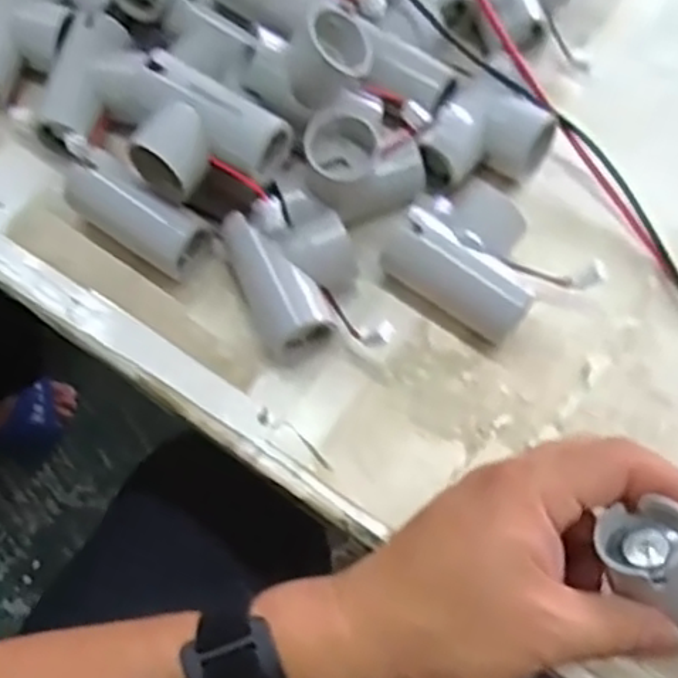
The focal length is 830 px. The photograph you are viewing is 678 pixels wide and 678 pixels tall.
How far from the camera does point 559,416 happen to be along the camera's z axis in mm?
409

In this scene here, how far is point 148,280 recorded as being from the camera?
437 mm

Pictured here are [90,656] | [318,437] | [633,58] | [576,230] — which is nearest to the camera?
[90,656]

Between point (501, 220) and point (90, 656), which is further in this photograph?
point (501, 220)

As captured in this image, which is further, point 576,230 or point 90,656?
point 576,230

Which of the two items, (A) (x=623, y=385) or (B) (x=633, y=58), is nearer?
(A) (x=623, y=385)

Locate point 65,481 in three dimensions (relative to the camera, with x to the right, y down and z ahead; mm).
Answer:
(-409, 213, 1203)

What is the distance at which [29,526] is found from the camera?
1.129 metres

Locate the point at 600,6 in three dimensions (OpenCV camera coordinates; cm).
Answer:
(15.0, -18.7, 53.1)

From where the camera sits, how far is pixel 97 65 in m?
0.480

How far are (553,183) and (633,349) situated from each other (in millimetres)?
101

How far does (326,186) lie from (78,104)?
0.488ft

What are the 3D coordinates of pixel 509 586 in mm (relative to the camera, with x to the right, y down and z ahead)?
(60, 88, 285)

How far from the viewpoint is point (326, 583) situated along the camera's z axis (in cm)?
31.2

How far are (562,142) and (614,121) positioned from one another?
4.5 centimetres

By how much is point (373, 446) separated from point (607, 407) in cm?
11.6

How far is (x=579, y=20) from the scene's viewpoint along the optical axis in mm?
523

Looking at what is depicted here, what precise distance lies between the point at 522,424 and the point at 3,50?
34.5cm

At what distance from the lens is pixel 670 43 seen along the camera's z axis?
0.521 m

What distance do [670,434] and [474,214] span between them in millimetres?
143

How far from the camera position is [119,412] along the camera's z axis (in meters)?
1.232

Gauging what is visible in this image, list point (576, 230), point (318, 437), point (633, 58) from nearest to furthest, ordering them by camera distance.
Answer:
point (318, 437) → point (576, 230) → point (633, 58)

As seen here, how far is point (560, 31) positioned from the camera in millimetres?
518
